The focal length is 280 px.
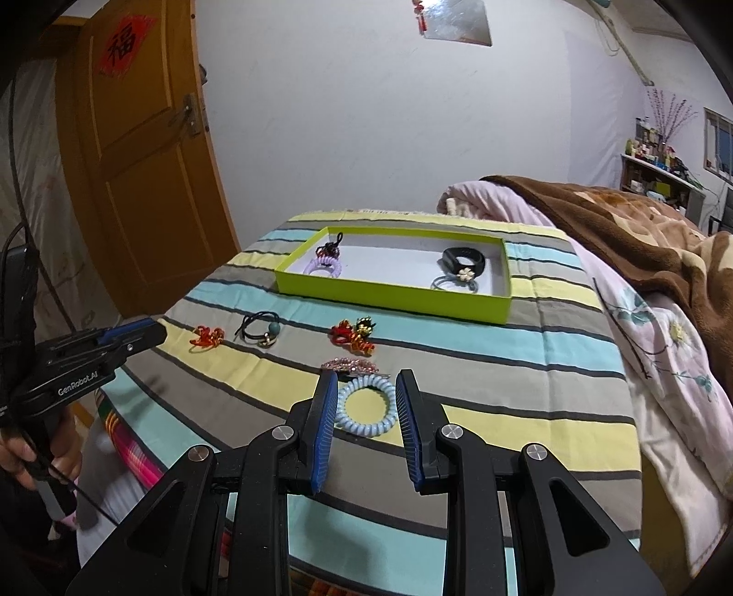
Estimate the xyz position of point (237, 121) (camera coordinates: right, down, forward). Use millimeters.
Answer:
(-628, -918, 1067)

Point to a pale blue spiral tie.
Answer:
[367, 429]

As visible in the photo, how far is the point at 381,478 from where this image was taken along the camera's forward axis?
16.2cm

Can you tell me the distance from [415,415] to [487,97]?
164.3cm

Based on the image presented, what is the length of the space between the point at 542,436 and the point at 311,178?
1413mm

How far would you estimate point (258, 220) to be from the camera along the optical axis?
1.397 meters

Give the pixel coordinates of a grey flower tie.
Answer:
[458, 281]

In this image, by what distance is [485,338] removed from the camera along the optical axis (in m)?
0.255

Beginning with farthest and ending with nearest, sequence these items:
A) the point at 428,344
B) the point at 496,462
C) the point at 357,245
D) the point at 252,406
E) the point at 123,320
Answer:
the point at 123,320 → the point at 357,245 → the point at 428,344 → the point at 252,406 → the point at 496,462

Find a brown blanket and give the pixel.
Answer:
(642,229)

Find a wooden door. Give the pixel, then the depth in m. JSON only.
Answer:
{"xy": [151, 174], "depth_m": 0.857}

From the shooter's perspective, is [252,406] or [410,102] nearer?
[252,406]

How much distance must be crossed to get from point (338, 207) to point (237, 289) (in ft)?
3.734

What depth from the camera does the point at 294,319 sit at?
1.023ft

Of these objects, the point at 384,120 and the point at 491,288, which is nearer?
the point at 491,288

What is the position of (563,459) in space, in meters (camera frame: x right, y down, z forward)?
(0.144, 0.110, 0.143)

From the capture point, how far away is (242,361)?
0.266 m

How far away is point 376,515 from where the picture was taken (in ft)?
0.463

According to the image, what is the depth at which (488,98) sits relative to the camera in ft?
3.542

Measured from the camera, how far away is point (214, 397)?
22.9cm

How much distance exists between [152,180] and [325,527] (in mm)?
1350
